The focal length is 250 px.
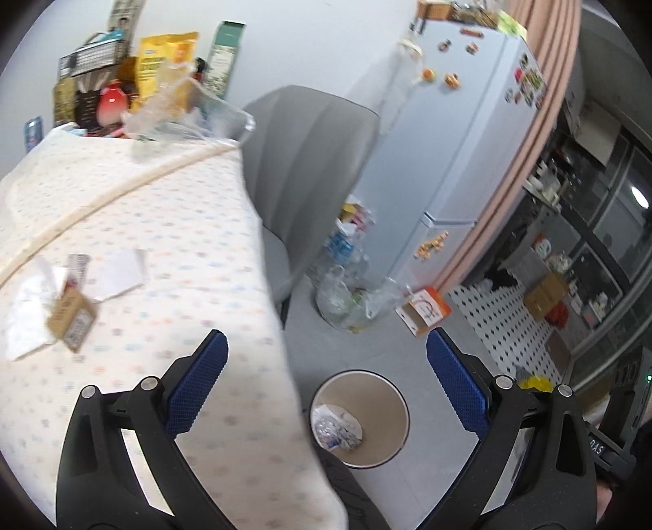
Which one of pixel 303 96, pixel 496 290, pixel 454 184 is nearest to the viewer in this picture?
pixel 303 96

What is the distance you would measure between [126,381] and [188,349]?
0.065 meters

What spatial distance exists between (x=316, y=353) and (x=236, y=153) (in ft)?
2.712

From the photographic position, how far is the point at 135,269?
0.651ft

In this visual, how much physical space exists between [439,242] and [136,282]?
1.123 meters

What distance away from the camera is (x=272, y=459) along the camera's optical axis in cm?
13.5

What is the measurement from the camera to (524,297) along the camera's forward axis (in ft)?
6.313

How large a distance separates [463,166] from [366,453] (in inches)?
37.59

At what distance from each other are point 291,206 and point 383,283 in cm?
57.7

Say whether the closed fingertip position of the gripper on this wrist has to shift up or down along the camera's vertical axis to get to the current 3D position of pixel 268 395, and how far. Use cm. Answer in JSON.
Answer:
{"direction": "down", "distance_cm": 7.0}

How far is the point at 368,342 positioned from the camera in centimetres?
112.5

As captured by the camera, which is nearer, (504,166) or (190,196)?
(190,196)

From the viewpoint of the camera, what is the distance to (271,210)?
0.786 m

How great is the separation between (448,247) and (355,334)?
2.044 ft

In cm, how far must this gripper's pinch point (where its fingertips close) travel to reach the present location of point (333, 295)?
93.4

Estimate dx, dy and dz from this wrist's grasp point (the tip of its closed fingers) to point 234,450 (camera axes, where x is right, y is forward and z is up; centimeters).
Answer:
(-6.4, 0.0, -9.9)

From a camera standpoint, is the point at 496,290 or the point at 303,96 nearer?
the point at 303,96

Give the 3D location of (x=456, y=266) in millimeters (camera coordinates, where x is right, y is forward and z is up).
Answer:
(741, 1292, -33)

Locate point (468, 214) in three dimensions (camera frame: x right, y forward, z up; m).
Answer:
(0.664, 1.017, 0.218)

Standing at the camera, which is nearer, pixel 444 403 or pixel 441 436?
pixel 441 436

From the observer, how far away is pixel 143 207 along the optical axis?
273 millimetres

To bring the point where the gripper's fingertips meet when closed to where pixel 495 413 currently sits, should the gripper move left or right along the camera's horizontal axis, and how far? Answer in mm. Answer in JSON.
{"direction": "right", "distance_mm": 51}

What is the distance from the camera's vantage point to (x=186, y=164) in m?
0.379

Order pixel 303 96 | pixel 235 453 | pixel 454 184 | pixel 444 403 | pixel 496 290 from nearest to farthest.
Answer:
pixel 235 453 < pixel 303 96 < pixel 454 184 < pixel 444 403 < pixel 496 290

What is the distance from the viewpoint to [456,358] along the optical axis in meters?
0.080

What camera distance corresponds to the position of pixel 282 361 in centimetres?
20.3

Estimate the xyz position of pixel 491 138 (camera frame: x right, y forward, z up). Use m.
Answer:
(0.616, 0.698, 0.457)
